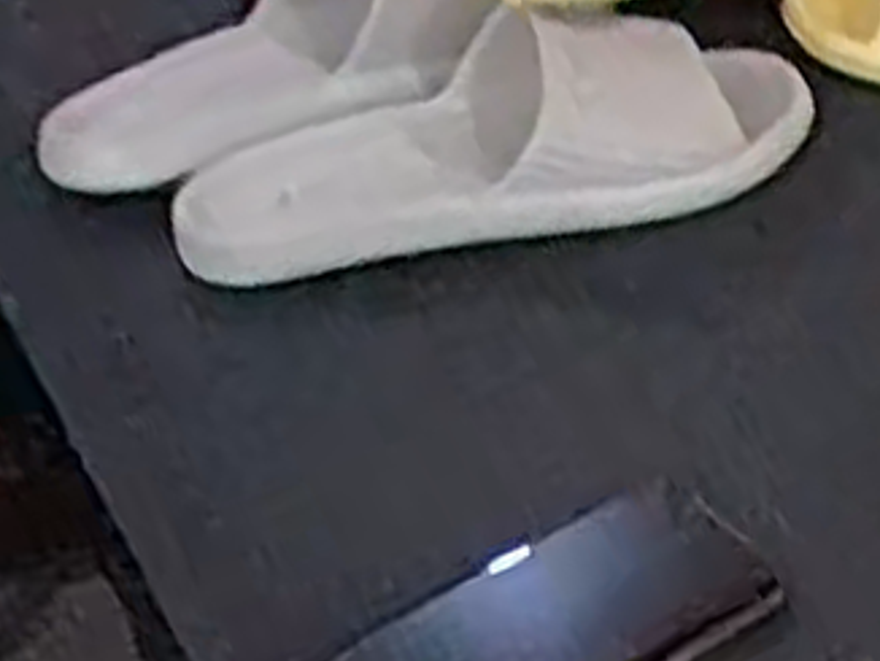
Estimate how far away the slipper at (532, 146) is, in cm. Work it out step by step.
Opposite edges: (174, 199), (814, 97)
Real size across the line of sight ≈ 27.0 cm
Apparent size = √((814 − 174)² + (199 − 97)²) = 648 px
Focal length ≈ 1880 px
Depth = focal length × real size / apparent size = 1880 × 27.0 / 648 = 78.3 cm
